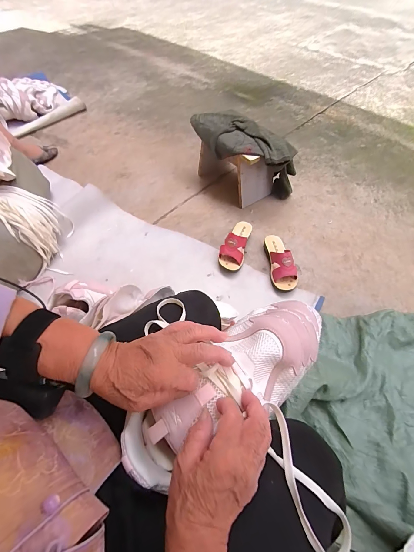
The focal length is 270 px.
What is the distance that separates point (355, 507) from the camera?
0.544 m

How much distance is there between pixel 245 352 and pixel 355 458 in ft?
1.755

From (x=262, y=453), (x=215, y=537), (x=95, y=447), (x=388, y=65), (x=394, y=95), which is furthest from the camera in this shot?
(x=388, y=65)

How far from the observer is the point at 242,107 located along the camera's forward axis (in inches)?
63.09

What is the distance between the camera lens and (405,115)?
1.551 m

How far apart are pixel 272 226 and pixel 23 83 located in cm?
159.8

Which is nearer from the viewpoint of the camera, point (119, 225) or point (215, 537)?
point (215, 537)

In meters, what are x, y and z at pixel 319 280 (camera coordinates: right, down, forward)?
(0.380, 0.017, 0.904)

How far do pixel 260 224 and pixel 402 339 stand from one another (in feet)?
1.933

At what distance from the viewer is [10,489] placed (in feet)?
0.553

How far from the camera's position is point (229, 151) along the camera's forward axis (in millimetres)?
944

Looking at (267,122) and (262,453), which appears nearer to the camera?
(262,453)

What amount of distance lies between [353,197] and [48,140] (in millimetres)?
1528

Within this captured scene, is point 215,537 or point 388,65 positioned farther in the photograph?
point 388,65

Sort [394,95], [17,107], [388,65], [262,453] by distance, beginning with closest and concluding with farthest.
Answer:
[262,453]
[17,107]
[394,95]
[388,65]

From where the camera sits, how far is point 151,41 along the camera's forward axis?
2215 millimetres

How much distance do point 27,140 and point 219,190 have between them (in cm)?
107.4

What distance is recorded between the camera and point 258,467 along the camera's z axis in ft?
0.810

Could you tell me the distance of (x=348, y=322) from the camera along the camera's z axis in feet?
2.624

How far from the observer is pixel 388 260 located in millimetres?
945

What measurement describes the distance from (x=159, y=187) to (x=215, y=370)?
103.1 centimetres

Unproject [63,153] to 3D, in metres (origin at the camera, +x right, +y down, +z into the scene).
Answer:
(-0.714, -0.608, 1.334)

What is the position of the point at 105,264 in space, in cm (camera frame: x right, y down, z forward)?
(-35.8, -4.0, 94.2)
